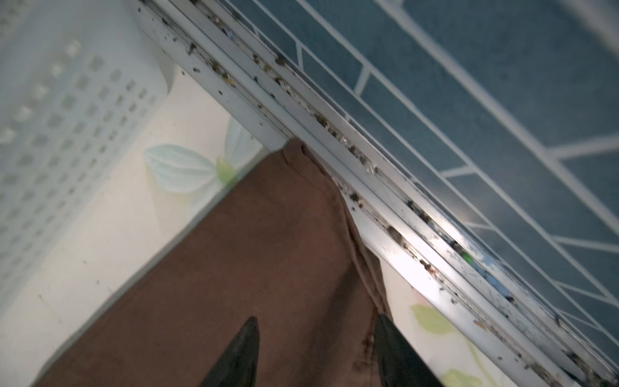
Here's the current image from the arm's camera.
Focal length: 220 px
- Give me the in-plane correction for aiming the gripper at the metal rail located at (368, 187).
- Shift it 2.2 in to the right and 0.2 in up.
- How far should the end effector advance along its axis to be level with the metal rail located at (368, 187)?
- Something like 5.1 in.
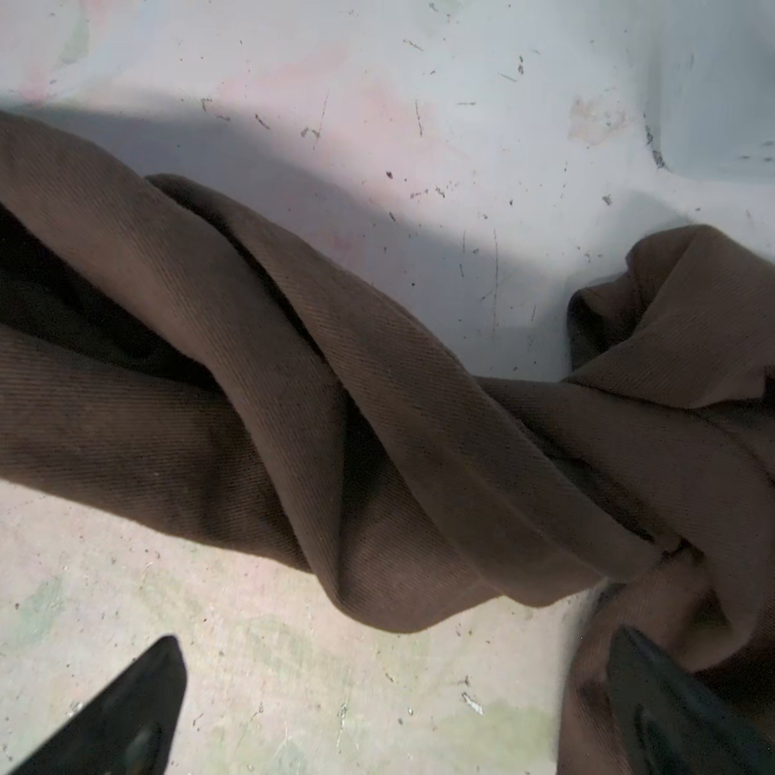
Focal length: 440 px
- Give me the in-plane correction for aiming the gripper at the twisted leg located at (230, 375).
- Shift it 1.9 in to the left and 1.2 in up.
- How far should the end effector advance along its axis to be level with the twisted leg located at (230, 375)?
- Something like 2.6 in.
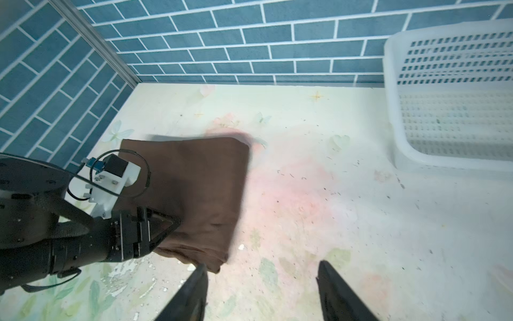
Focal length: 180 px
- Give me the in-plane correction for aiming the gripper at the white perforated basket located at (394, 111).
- Shift it 8.2 in to the right and 1.3 in up.
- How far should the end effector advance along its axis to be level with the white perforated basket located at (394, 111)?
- Something like 8.7 in.
